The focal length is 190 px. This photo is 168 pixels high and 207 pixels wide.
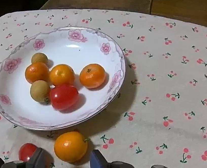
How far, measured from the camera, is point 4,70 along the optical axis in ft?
0.846

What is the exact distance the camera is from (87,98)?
0.781 ft

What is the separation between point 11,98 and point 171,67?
0.236 meters

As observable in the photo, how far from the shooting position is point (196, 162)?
7.22 inches

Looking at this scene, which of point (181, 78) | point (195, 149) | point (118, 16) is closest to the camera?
point (195, 149)

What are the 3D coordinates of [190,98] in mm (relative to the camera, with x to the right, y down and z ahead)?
(119, 16, 236)

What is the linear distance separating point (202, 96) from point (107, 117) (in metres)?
0.136

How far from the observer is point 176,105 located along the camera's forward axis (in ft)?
0.760

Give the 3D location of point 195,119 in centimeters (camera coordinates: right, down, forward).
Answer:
(11.9, 4.0, 21.7)

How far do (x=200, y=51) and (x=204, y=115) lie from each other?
4.87 inches

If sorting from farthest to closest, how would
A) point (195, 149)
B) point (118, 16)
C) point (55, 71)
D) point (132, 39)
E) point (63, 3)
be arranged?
point (63, 3), point (118, 16), point (132, 39), point (55, 71), point (195, 149)

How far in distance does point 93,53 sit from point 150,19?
0.466 ft

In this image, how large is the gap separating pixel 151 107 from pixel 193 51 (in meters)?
0.138

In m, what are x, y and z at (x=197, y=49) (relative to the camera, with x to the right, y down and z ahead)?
(0.164, -0.063, 0.293)

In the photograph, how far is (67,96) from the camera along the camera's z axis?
8.51 inches

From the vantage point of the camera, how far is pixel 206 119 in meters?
0.214

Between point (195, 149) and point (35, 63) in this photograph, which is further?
point (35, 63)

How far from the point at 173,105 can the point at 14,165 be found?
20.3cm

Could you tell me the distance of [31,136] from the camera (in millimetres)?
217

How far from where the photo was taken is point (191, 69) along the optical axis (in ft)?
0.880

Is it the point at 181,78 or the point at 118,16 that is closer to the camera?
the point at 181,78

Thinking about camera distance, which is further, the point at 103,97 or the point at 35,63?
the point at 35,63

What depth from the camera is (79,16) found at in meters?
0.371
